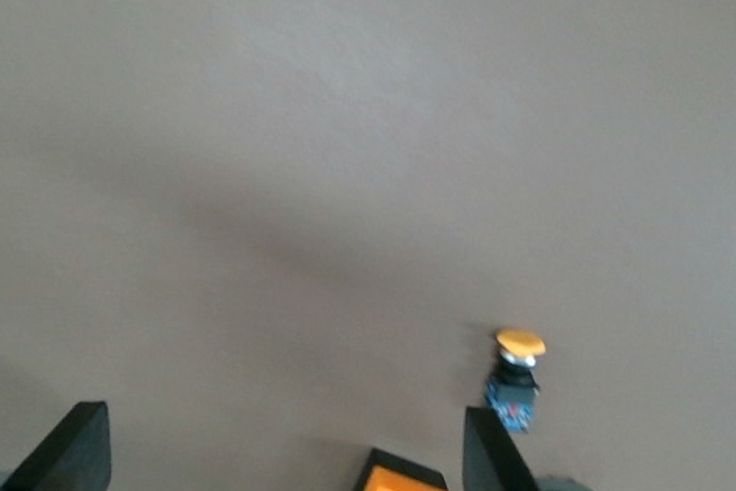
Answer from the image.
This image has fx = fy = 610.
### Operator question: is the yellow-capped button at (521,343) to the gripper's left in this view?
No.

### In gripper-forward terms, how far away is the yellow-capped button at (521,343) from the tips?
33.2 centimeters.

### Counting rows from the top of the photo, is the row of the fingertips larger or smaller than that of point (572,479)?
Smaller.

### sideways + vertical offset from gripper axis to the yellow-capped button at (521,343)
17.3 centimeters right and 9.9 centimeters down.

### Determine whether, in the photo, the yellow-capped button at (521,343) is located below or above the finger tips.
Above.

